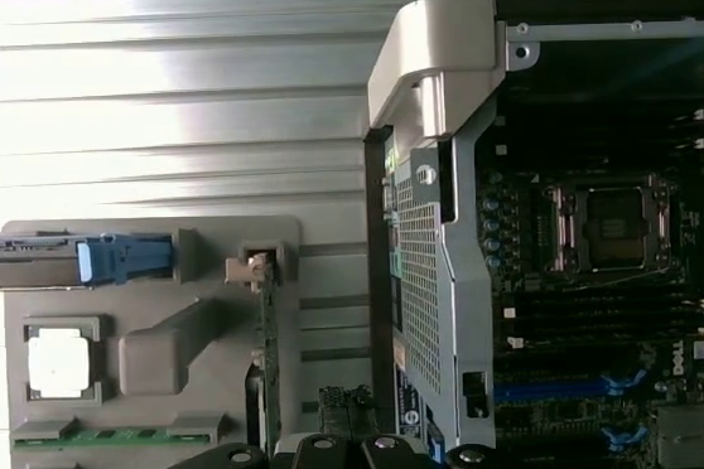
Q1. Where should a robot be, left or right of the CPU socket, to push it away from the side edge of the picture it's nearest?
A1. right

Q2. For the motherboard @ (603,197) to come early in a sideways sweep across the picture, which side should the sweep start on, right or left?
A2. right

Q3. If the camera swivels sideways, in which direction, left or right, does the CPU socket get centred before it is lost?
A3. right

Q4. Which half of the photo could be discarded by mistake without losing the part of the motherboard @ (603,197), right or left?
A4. left

